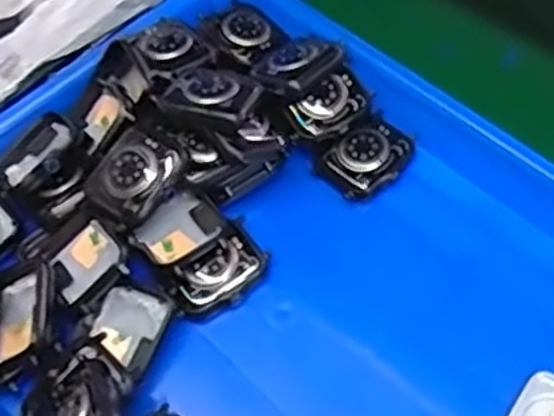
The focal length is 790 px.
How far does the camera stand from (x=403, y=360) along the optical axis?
343mm

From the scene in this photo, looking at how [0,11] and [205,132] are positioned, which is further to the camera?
[0,11]

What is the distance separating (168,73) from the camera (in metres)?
0.39

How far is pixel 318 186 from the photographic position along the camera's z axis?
1.245 feet

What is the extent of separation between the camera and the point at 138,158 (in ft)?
1.18

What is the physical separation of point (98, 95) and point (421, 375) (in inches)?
8.18

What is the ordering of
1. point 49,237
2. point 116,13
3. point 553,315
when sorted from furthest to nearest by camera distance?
point 116,13 > point 49,237 > point 553,315

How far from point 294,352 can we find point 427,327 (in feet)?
0.20

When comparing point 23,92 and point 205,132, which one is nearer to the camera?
point 205,132

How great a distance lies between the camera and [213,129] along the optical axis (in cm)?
36.1

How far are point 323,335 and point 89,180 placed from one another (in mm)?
126

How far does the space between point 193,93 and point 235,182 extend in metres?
0.04

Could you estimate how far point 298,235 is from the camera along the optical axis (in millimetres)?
371

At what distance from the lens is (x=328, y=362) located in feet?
1.13

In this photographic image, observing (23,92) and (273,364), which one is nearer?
(273,364)

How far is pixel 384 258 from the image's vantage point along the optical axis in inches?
14.29

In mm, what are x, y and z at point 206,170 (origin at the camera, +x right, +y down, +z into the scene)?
(-31, -17, 361)

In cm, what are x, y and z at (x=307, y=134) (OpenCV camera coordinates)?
(1.5, -3.5, 38.1)

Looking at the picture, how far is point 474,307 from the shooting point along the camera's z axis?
0.35 meters

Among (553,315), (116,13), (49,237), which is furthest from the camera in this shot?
(116,13)

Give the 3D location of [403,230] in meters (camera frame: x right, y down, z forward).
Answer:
(0.060, 0.011, 0.366)

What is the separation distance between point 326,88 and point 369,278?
9.4 centimetres

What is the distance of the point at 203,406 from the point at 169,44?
177 mm
